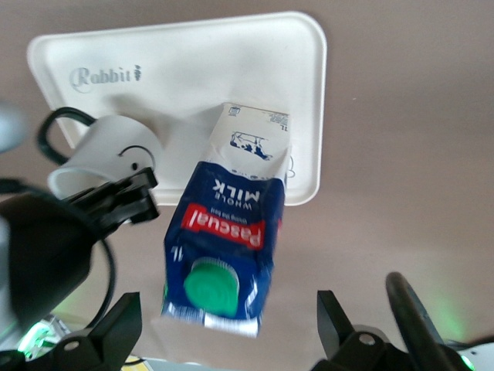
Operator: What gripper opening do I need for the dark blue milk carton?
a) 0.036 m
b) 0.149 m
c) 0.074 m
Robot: c
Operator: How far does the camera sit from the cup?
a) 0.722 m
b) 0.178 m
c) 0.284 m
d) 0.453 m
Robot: c
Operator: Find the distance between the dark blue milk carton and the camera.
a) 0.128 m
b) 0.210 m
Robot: b
